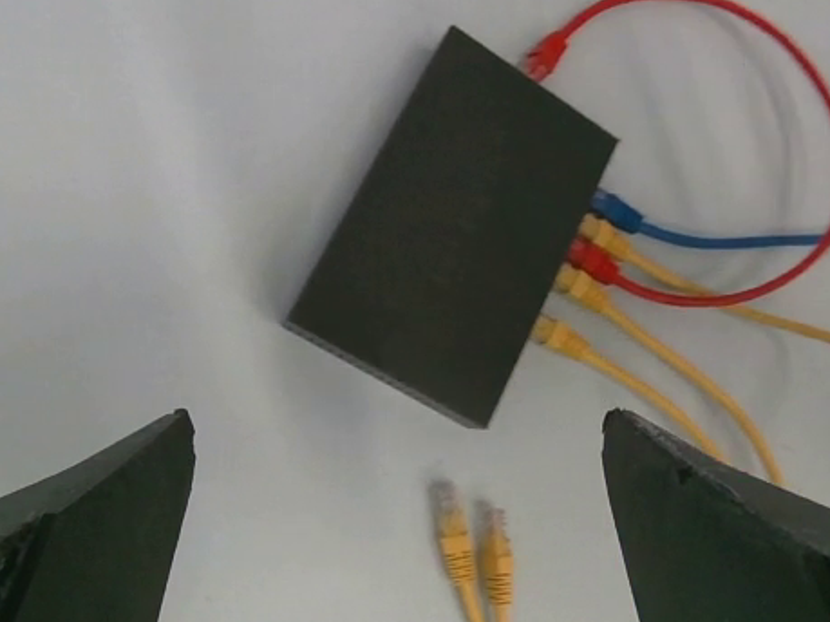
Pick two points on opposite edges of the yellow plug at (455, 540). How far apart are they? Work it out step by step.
Real size ≈ 4.6 cm
Edge pixels: (445, 481), (463, 584)
Size in pixels = sqrt((463 - 445)^2 + (584 - 481)^2) = 105 px
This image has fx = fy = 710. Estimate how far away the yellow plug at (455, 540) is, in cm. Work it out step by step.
Depth = focal length * real size / size in pixels = 710 * 4.6 / 105 = 31.1 cm
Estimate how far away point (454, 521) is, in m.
0.318
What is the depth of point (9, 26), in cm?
28.9
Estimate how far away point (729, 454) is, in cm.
37.5
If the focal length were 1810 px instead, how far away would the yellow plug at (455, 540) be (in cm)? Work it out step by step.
Depth = focal length * real size / size in pixels = 1810 * 4.6 / 105 = 79.3 cm
